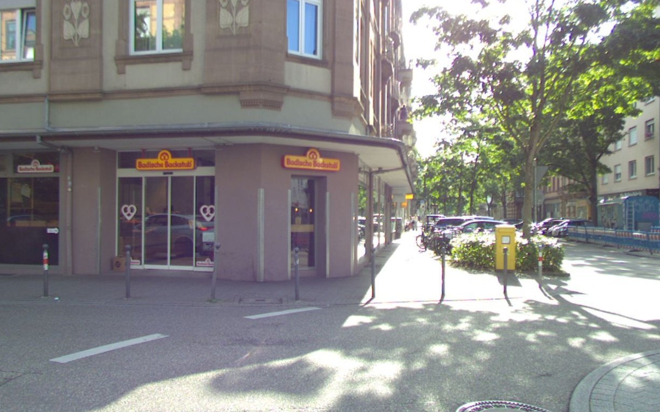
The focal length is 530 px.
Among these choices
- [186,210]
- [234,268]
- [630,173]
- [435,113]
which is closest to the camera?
[234,268]

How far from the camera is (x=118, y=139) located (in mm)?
11054

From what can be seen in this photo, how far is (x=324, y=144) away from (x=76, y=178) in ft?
19.3

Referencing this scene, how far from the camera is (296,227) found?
12.6 m

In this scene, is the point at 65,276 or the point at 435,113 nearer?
the point at 65,276

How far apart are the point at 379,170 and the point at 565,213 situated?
6109 cm

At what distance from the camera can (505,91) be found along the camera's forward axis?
1491 cm

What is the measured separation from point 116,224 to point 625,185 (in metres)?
49.5

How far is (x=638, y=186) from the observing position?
47471 mm

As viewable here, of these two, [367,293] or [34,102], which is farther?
[34,102]

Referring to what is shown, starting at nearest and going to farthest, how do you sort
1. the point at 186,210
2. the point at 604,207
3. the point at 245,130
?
1. the point at 245,130
2. the point at 186,210
3. the point at 604,207

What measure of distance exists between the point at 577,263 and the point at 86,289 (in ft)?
55.5

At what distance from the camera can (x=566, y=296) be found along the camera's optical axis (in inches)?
439

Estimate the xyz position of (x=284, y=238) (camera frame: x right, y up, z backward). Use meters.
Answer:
(-1.02, -0.69, -11.88)

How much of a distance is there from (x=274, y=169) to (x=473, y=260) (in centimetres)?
777

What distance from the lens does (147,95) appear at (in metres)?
12.2

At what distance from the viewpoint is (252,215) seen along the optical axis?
11.6 m

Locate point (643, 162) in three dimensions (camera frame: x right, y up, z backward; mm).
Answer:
(26243, 3545, -46505)

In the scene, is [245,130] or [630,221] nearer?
[245,130]

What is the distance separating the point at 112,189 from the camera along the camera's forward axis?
12.7m

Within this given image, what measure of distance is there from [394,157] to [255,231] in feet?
15.1

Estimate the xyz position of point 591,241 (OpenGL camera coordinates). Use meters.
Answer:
(17.28, -2.32, -36.53)

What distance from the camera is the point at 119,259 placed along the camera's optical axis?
41.1ft
